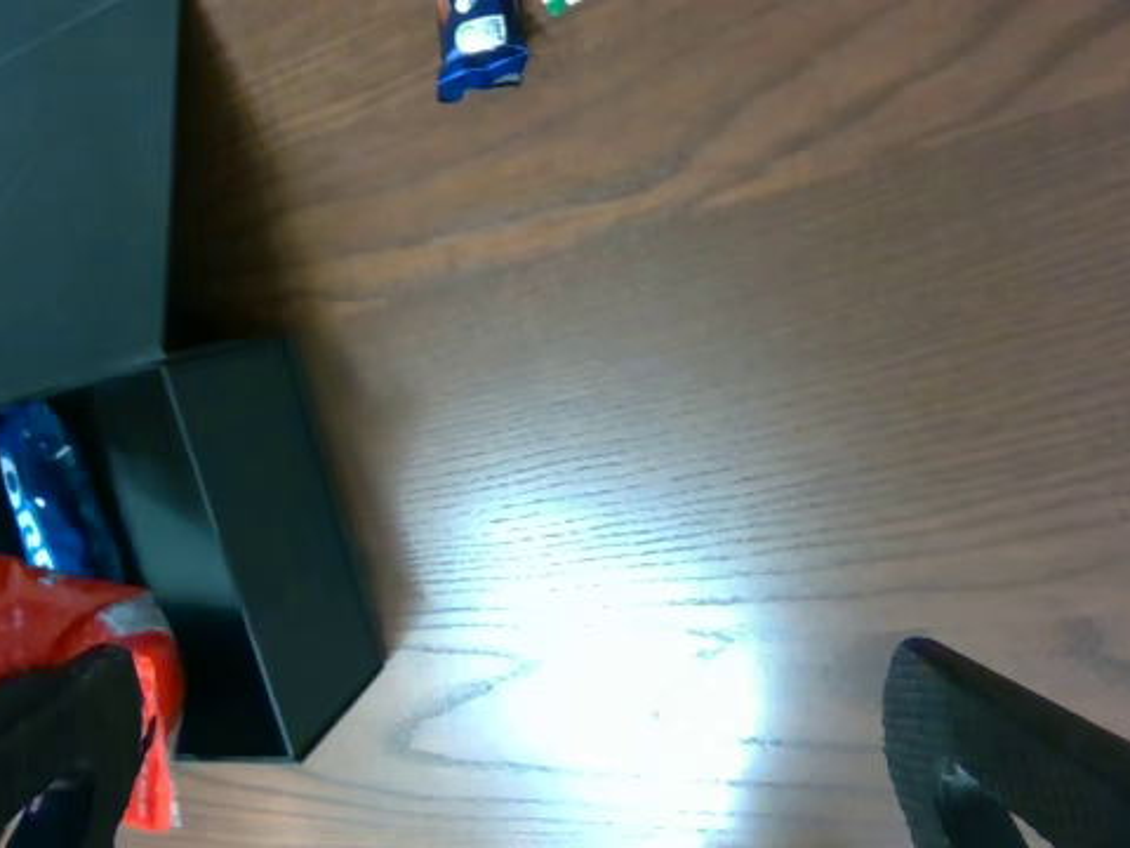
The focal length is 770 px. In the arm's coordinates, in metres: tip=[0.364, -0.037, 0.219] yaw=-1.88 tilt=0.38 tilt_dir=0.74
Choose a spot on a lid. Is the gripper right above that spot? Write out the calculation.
Lid: pixel (24, 293)
Going straight down, the gripper lands at: (691, 377)
Offset right in the image ≈ -0.284 m
Offset up in the image ≈ 0.030 m
Image right, in the arm's axes = (cos(yaw), sin(yaw)) = (cos(-1.88), sin(-1.88)) = (-0.304, -0.953)
Image up, in the arm's axes = (-sin(yaw), cos(yaw)) = (0.953, -0.304)
Move = offset right × image right + offset up × image up = -0.284 × (-0.304, -0.953) + 0.030 × (0.953, -0.304) = (0.115, 0.262) m
New position = tip + move = (0.364, -0.037) + (0.115, 0.262) = (0.479, 0.225) m
Length of the move = √(0.115² + 0.262²) = 0.286 m
Lined up (within 0.02 m)? 0.286 ≥ 0.02, so no
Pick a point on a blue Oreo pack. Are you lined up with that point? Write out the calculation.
Blue Oreo pack: pixel (55, 509)
Going straight down, the gripper lands at: (691, 377)
Offset right in the image ≈ -0.318 m
Offset up in the image ≈ -0.086 m
Image right, in the arm's axes = (cos(yaw), sin(yaw)) = (cos(-1.88), sin(-1.88)) = (-0.304, -0.953)
Image up, in the arm's axes = (-sin(yaw), cos(yaw)) = (0.953, -0.304)
Move = offset right × image right + offset up × image up = -0.318 × (-0.304, -0.953) + (-0.086) × (0.953, -0.304) = (0.015, 0.329) m
New position = tip + move = (0.364, -0.037) + (0.015, 0.329) = (0.379, 0.292) m
Length of the move = √(0.015² + 0.329²) = 0.329 m
Lined up (within 0.02 m)? 0.329 ≥ 0.02, so no
